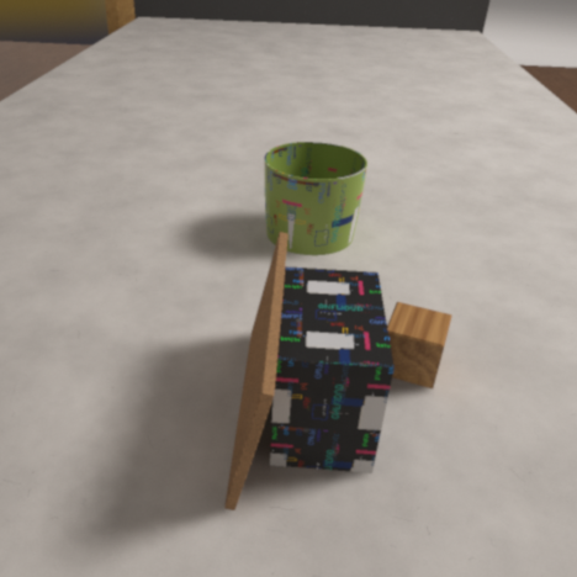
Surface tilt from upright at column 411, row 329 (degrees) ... 89
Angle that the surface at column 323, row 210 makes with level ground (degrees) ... 87
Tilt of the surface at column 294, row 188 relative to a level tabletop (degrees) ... 89
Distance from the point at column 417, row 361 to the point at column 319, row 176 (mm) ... 265
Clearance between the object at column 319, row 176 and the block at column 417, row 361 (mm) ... 131
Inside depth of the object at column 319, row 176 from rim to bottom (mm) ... 75
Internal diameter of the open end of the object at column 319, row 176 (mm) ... 92
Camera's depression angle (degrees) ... 34
